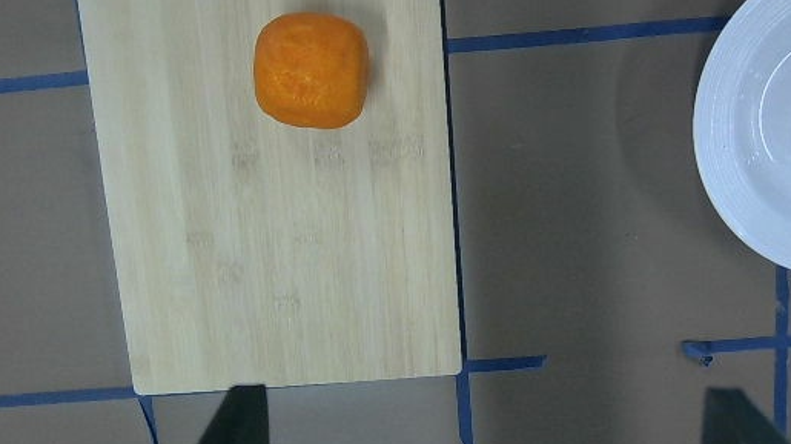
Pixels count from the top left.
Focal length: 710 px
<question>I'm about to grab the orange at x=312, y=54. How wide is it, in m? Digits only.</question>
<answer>0.068</answer>
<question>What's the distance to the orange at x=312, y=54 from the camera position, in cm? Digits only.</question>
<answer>41.8</answer>
